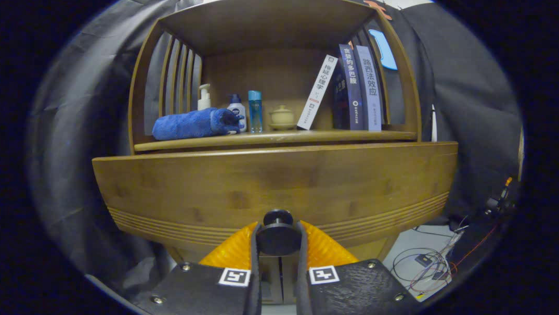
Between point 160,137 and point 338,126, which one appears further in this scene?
point 338,126

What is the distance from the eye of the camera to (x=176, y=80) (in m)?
0.357

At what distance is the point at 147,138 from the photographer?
275mm

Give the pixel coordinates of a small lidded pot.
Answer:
(282,117)

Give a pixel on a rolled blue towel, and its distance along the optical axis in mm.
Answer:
(195, 123), 282 mm

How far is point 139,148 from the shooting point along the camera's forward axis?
0.235 metres

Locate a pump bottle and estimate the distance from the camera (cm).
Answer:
[204, 97], 46.4 cm

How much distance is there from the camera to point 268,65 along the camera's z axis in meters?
0.530

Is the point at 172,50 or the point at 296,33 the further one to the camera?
the point at 296,33

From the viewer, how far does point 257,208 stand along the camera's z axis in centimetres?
15.7

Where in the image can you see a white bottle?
(237, 109)

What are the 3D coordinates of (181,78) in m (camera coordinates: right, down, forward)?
(-0.287, -0.266, 0.389)

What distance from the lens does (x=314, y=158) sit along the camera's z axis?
0.488 feet

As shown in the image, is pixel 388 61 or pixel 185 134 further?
pixel 388 61

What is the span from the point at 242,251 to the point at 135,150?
298mm

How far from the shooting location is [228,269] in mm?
66

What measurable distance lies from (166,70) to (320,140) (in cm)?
41.6

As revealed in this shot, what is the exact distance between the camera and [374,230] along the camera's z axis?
0.548ft

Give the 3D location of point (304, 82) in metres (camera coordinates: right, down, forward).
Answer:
(0.088, -0.306, 0.544)

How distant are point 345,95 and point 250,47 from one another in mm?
398

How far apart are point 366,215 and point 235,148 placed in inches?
8.11
